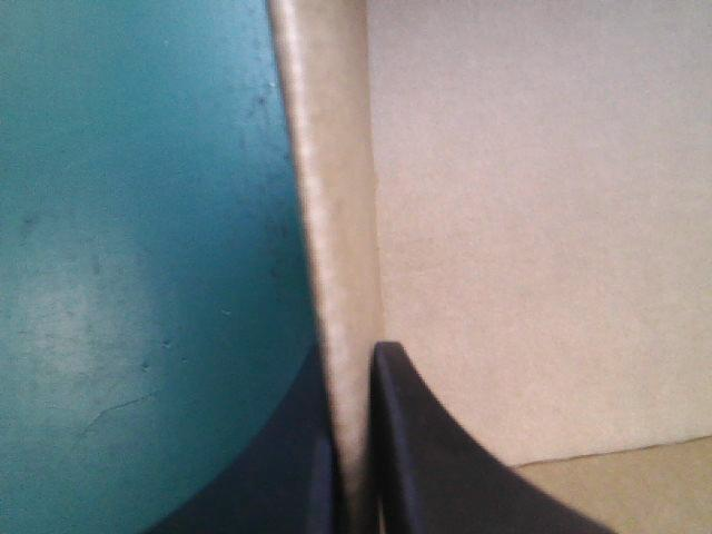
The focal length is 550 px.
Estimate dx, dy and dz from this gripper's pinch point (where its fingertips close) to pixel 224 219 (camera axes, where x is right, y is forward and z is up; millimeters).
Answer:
(-56, 117, 40)

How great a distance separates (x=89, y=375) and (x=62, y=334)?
21 mm

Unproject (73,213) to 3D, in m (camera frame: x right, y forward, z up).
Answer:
(-0.115, 0.231, 0.011)

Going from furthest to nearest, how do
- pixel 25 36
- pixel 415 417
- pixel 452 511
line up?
pixel 25 36 > pixel 415 417 > pixel 452 511

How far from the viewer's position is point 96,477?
24.1 cm

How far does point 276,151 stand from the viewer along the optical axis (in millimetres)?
237

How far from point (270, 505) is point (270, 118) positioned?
19.2cm

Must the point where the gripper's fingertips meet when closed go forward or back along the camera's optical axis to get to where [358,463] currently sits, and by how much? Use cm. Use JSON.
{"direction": "back", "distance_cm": 2.7}

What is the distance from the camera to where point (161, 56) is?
0.23 metres

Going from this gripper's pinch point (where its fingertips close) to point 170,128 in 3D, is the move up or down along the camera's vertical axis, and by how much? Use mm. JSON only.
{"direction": "up", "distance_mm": 78}

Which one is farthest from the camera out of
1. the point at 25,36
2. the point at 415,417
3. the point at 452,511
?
the point at 25,36

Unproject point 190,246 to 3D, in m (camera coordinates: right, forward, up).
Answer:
(-0.069, 0.237, -0.003)

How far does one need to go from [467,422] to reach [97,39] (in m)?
0.21

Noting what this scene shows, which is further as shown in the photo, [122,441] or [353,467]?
[122,441]

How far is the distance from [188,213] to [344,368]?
16.0cm

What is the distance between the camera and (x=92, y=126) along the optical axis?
0.23 metres

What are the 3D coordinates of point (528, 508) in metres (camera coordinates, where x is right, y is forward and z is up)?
(0.019, 0.061, -0.030)

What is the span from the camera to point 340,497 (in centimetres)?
9.2

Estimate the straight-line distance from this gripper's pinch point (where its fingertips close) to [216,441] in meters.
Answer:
0.15

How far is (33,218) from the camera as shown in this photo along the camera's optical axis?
0.23 meters

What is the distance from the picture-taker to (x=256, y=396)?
0.804 feet

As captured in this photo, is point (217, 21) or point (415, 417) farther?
point (217, 21)

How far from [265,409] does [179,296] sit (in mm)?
63

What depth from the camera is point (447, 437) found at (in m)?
0.08

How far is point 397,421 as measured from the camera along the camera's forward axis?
8.4cm

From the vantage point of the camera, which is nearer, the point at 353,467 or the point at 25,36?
the point at 353,467

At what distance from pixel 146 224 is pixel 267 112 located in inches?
2.75
